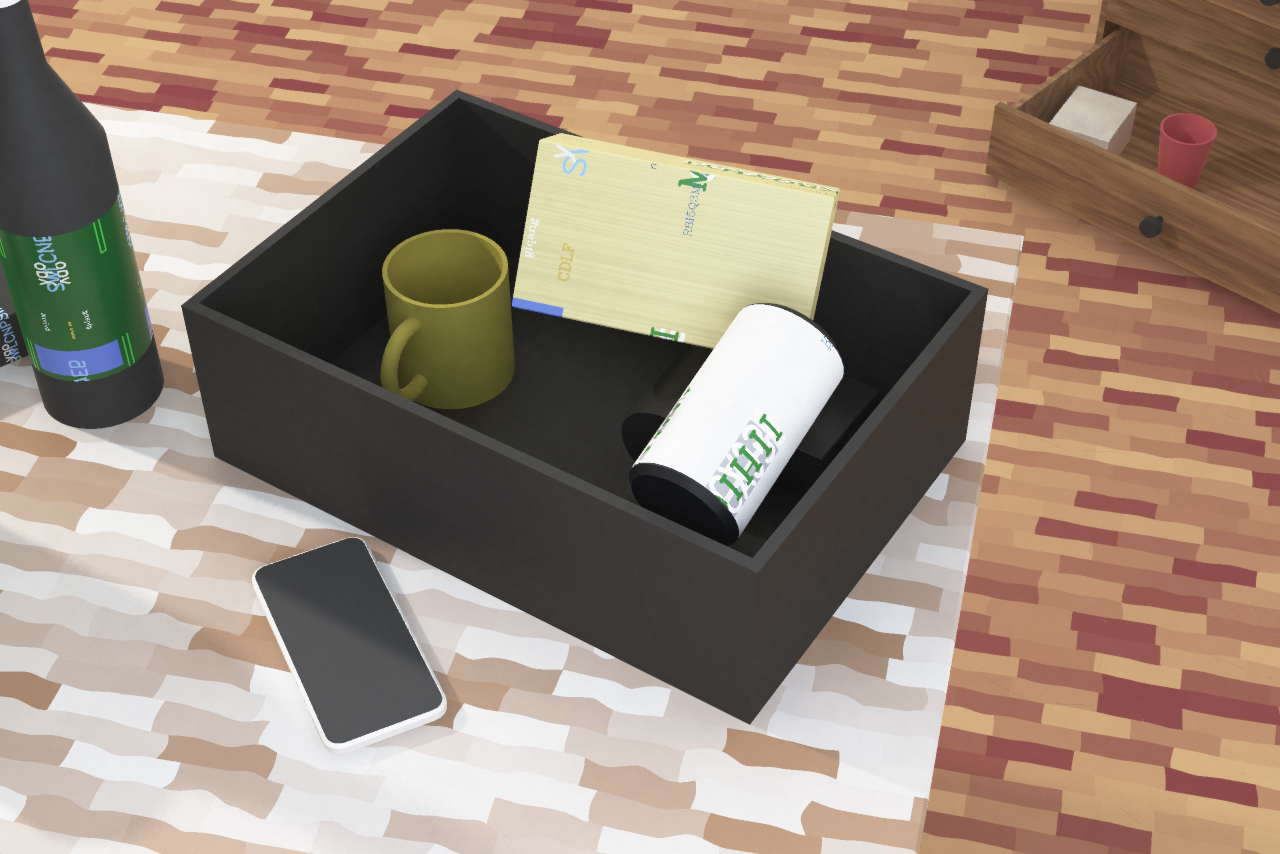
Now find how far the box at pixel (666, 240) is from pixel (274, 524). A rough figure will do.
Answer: 289mm.
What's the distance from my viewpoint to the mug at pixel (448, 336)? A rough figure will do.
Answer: 1161mm.
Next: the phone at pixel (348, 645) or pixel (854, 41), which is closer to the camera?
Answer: The phone at pixel (348, 645).
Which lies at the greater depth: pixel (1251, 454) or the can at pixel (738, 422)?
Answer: Pixel (1251, 454).
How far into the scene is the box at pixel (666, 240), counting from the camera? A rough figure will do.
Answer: 1067mm.
